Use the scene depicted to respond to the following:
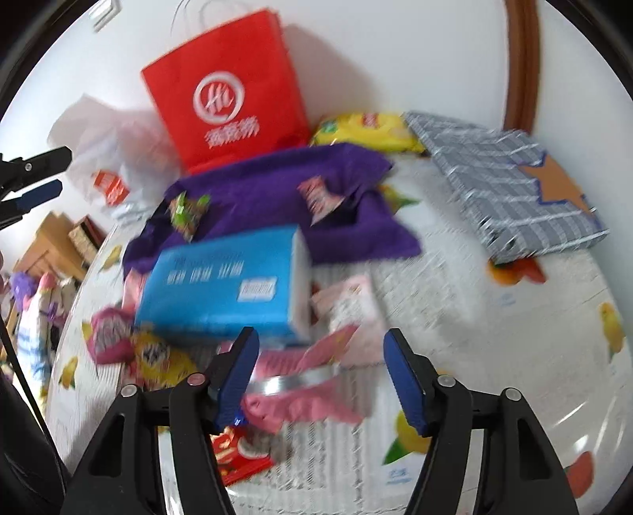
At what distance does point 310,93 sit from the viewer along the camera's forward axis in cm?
36.9

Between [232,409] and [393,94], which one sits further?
[393,94]

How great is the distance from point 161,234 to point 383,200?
0.330m

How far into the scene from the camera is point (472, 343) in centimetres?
16.3

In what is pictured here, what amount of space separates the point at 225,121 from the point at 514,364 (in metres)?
0.466

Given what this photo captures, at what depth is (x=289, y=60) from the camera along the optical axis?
10.44 inches

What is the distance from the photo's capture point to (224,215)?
32.7cm

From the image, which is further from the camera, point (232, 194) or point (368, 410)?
point (232, 194)

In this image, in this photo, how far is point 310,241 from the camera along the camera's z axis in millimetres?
219

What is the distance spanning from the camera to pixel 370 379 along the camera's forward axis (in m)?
0.166

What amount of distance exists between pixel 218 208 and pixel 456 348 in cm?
35.5

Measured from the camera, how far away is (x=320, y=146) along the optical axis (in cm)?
34.2

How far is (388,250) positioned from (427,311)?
0.070 meters

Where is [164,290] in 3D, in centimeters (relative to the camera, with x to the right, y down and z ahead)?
(-13.5, 1.8, 17.8)

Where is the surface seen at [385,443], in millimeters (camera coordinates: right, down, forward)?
(44, 118, 132)

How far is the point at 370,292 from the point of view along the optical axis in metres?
0.199

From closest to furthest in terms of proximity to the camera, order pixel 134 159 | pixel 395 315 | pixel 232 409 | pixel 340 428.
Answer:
pixel 232 409, pixel 340 428, pixel 395 315, pixel 134 159

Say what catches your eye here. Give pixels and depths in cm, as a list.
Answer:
- red packet [237,452]: 12.1 cm
- blue box [226,285]: 16.8 cm
